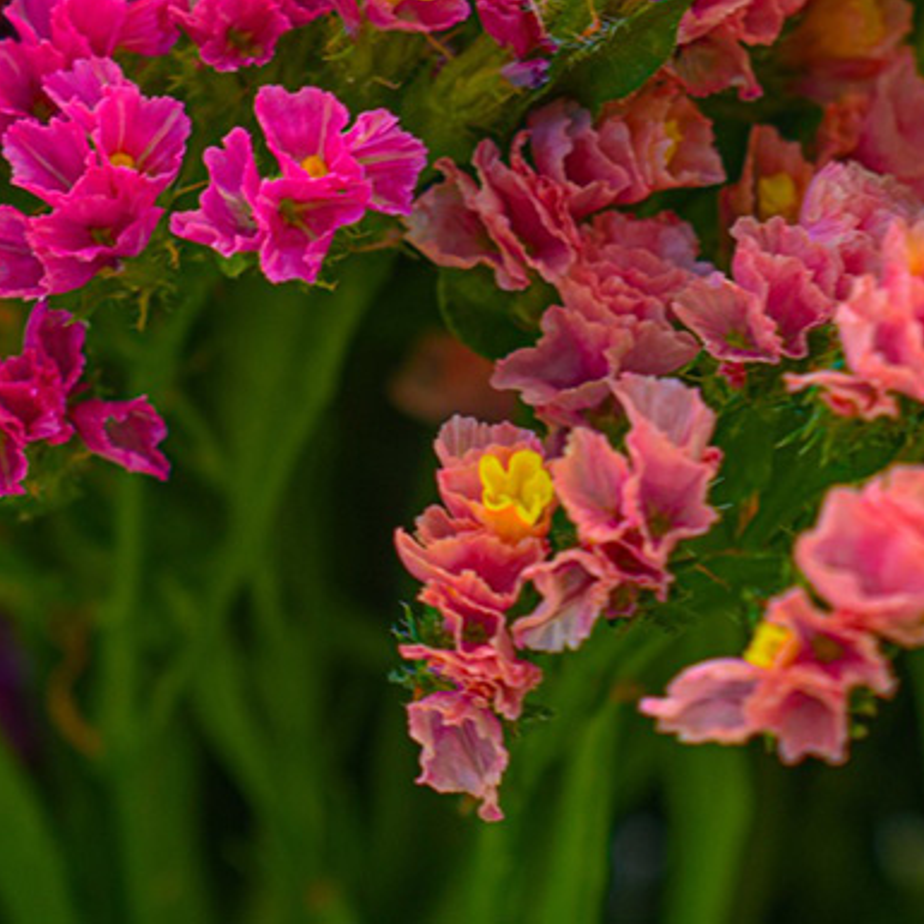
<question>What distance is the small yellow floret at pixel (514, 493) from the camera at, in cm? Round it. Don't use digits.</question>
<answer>Nineteen centimetres.</answer>
